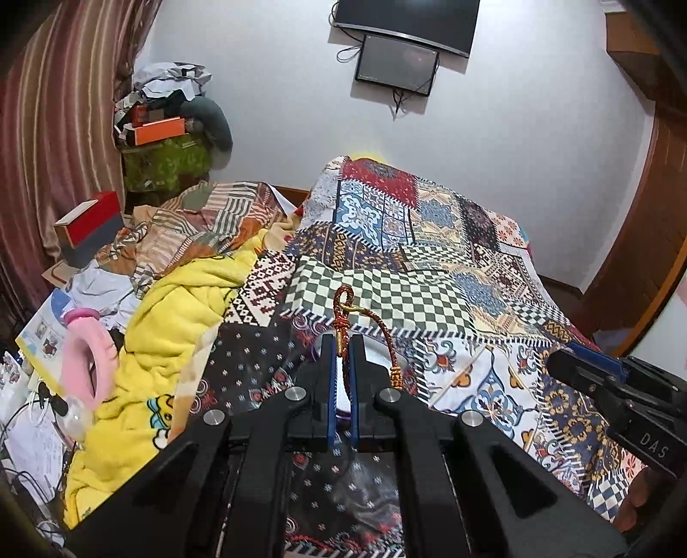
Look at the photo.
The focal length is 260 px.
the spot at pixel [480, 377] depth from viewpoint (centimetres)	28
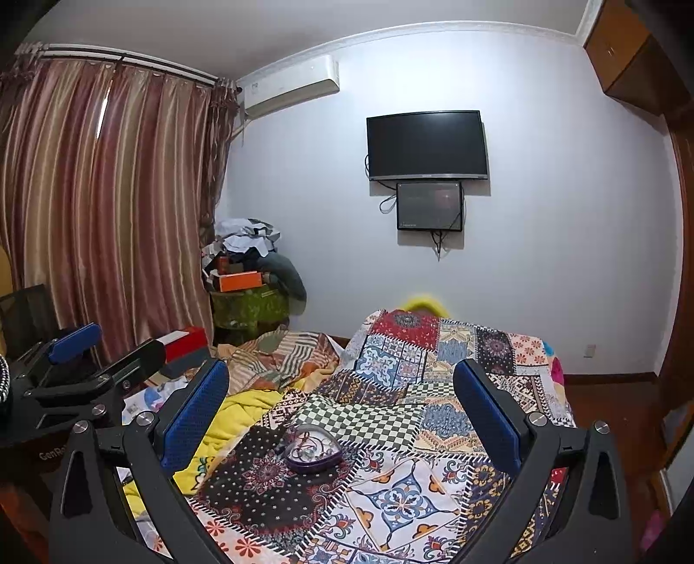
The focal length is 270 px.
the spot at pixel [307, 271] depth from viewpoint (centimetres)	197
